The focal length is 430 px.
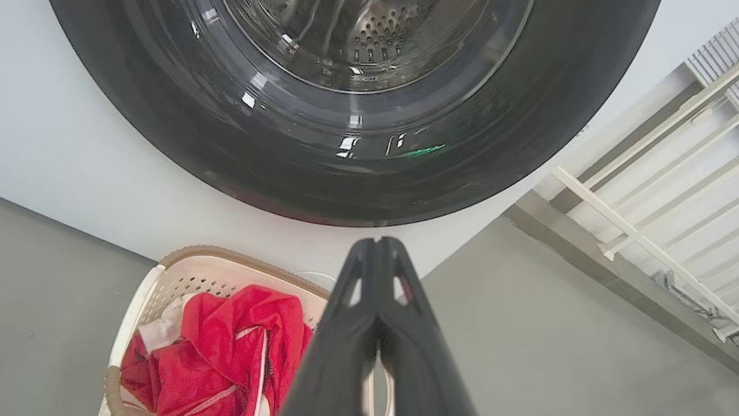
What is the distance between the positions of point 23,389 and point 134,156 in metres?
0.250

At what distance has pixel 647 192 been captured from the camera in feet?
4.843

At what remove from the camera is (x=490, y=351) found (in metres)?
0.945

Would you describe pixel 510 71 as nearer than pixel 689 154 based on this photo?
Yes

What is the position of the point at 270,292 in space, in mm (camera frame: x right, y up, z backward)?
(-113, -97, -492)

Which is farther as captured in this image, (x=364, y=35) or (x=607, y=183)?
(x=607, y=183)

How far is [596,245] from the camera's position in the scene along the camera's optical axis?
5.366 feet

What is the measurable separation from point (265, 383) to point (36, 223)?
351 millimetres

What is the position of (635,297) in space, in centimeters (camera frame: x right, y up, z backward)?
(102.4, -34.5, -161.8)

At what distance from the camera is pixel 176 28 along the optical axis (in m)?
0.354

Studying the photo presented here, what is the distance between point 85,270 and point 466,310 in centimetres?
75.9

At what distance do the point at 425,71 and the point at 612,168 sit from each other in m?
1.287

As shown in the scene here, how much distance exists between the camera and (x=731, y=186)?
1421 mm

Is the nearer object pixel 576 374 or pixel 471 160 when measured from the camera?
pixel 471 160

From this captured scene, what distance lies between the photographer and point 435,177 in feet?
1.401

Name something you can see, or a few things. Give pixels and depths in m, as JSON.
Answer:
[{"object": "perforated steel drum", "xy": [378, 35], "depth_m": 0.408}]

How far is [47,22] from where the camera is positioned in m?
0.360

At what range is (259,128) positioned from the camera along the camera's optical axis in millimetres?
404
